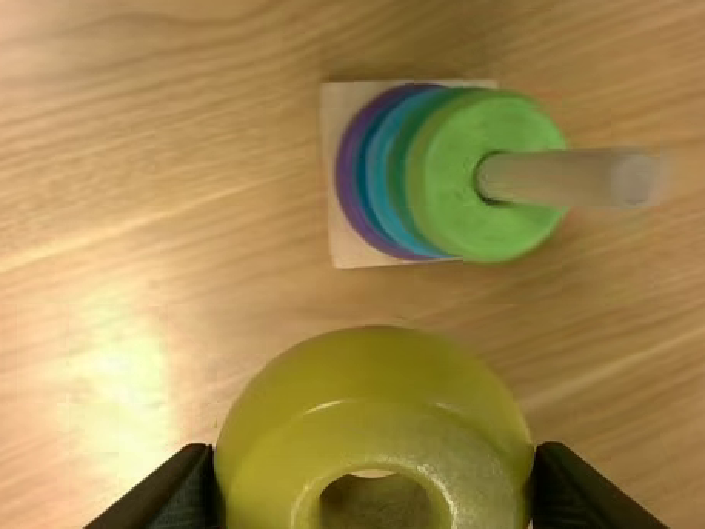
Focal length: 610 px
The distance from the camera to pixel (531, 176) comes out to 0.149 m.
From pixel (642, 189) to pixel (82, 339) it is 0.258 m.
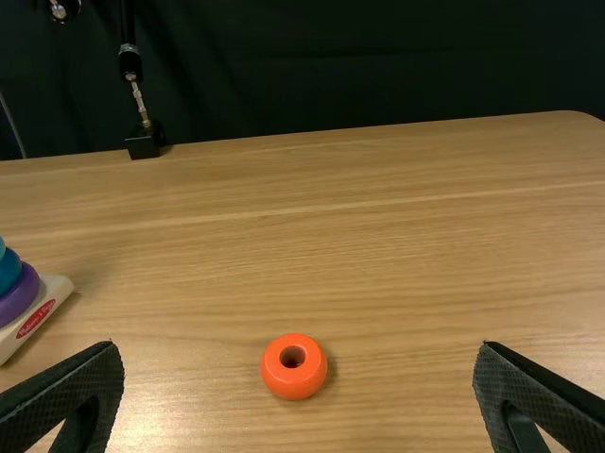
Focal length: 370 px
The distance from the camera to pixel (122, 209) comes out to 0.451 m.
From pixel (297, 226) to pixel (122, 209) it is 0.224 m.
